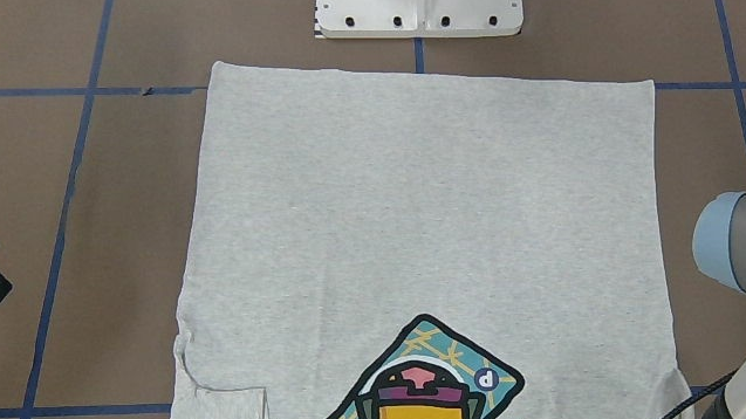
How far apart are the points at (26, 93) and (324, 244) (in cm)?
42.2
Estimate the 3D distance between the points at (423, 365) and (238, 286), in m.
0.221
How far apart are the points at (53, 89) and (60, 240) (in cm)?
21.4
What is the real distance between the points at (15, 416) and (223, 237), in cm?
27.3
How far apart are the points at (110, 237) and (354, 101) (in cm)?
31.9
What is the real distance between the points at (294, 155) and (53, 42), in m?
0.353
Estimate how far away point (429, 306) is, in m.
0.875
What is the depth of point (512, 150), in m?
0.964
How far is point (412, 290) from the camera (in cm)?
88.3
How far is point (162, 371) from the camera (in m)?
0.836
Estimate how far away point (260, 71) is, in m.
0.997
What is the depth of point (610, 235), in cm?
92.2
